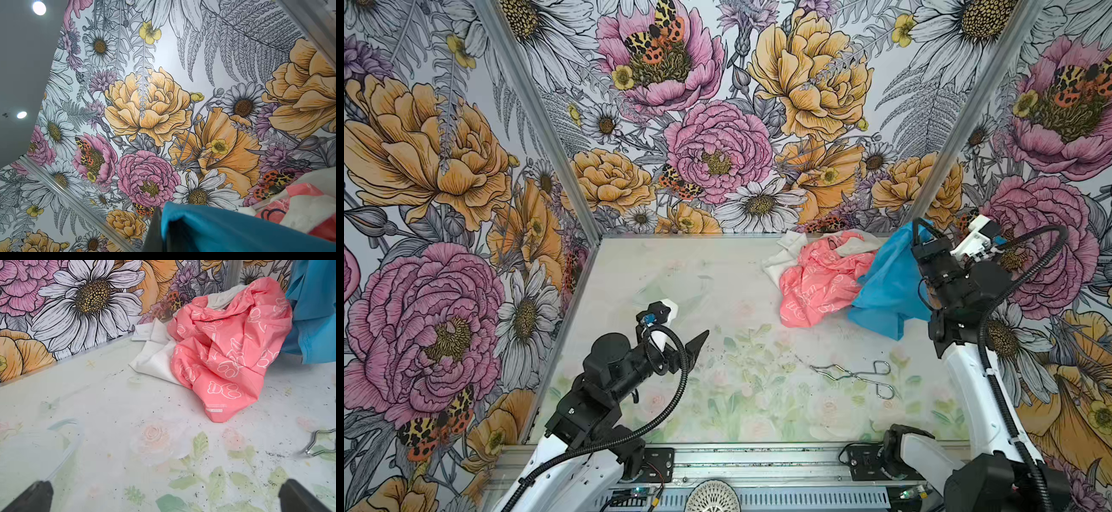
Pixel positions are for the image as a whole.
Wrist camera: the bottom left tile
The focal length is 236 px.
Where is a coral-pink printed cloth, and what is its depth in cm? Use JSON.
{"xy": [227, 347], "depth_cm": 46.2}
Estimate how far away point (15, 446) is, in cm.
43.9
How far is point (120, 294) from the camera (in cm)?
69.2
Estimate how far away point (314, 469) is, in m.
0.404
